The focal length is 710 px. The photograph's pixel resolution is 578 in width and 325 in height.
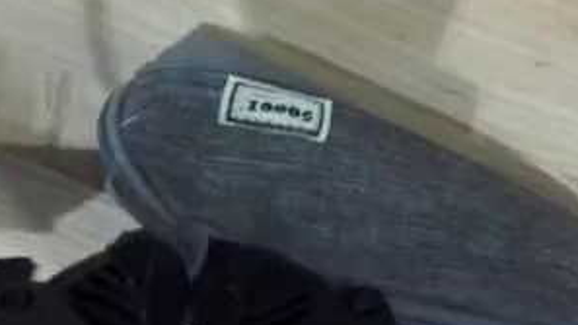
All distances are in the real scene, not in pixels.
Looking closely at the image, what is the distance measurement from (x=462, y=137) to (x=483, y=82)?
2.2cm

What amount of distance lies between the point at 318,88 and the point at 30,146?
0.421 feet

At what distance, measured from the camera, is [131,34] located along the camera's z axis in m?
0.28

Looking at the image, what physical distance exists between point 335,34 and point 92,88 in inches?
3.96

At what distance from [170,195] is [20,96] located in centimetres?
11.1

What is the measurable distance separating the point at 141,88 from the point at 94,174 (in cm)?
8.0

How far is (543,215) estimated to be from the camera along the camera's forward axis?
254mm

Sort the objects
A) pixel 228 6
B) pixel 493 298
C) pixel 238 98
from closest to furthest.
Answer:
pixel 493 298
pixel 238 98
pixel 228 6

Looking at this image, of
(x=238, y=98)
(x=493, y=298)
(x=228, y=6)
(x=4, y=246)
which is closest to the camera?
(x=493, y=298)

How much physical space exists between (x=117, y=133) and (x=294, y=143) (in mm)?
58

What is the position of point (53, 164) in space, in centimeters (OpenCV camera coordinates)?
(-10.3, 0.1, 30.2)

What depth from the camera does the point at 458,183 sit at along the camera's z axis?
248 mm

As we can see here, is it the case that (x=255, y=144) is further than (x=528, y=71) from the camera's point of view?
No

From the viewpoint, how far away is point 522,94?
0.935ft

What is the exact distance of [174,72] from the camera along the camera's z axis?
245 millimetres

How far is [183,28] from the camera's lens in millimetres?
279

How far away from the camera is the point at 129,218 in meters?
0.31

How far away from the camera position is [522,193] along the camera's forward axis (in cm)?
26.0

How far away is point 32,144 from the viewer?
0.982 feet

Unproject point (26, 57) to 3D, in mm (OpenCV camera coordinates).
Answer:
(-109, -44, 285)

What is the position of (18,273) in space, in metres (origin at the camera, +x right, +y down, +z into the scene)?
(-0.085, 0.035, 0.214)

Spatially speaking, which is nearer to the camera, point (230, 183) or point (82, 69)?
point (230, 183)

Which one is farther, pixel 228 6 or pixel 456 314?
pixel 228 6
